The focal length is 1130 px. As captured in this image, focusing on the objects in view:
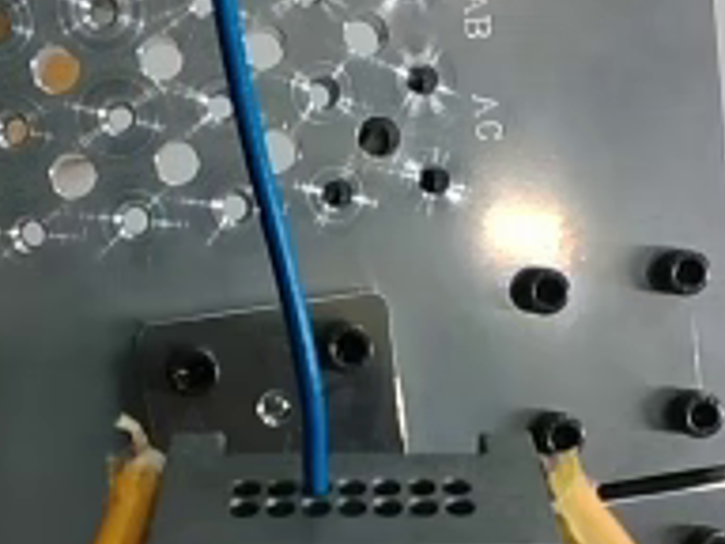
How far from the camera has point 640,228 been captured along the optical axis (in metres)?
0.237

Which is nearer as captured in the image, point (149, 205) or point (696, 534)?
point (149, 205)

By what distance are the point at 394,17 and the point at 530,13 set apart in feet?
0.090

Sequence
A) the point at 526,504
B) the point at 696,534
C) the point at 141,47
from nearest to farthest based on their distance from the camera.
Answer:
the point at 526,504, the point at 141,47, the point at 696,534

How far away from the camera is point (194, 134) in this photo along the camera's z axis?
0.727 ft

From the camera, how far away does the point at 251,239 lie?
0.224m

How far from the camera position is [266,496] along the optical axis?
4.59 inches

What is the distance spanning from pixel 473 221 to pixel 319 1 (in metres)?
0.053

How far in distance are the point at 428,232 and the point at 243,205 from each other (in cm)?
3.8

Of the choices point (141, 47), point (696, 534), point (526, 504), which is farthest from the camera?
point (696, 534)

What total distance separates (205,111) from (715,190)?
0.347 feet

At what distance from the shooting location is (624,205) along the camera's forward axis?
236 millimetres

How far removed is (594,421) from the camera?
0.780 ft

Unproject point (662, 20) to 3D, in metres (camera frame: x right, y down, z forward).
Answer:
(0.061, -0.050, 0.235)

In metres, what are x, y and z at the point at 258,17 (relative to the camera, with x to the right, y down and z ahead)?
(-0.020, -0.049, 0.222)

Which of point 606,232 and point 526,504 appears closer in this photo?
point 526,504

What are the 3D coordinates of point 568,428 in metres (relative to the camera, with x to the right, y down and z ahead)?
(0.043, 0.033, 0.237)

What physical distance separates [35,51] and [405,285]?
8.4 cm

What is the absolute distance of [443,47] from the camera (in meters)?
0.229

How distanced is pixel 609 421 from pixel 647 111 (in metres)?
0.064

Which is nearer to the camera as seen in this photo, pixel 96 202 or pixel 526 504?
pixel 526 504

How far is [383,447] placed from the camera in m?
0.225

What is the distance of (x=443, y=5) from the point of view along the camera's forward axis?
22.8 cm
